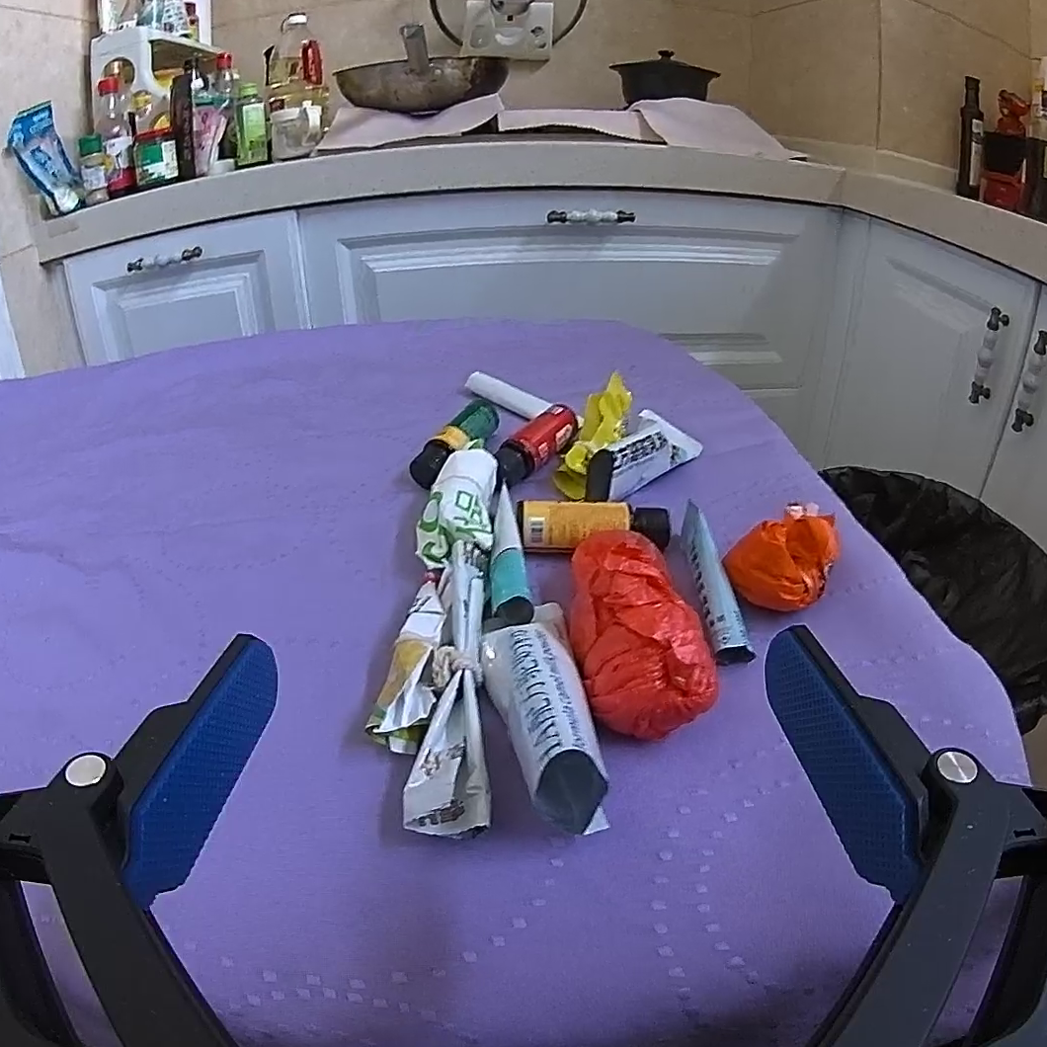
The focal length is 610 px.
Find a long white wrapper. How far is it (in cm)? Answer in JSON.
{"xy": [529, 671], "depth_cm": 18.3}
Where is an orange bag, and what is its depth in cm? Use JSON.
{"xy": [650, 675], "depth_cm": 17.8}
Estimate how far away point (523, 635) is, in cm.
20.5
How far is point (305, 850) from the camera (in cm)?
15.2
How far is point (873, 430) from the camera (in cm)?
79.4
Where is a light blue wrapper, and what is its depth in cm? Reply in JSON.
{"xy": [721, 612], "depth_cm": 22.0}
